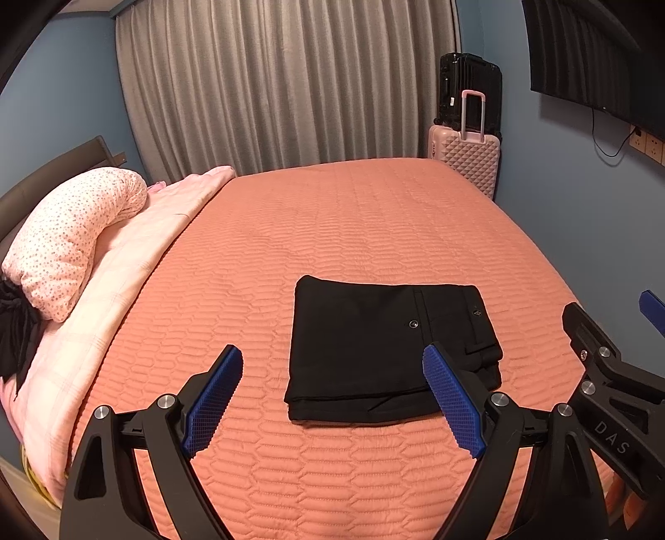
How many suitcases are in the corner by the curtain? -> Two
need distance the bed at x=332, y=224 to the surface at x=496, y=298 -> 46.9 cm.
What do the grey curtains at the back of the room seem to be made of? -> They seem to be made of fabric.
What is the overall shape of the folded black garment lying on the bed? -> Roughly rectangular
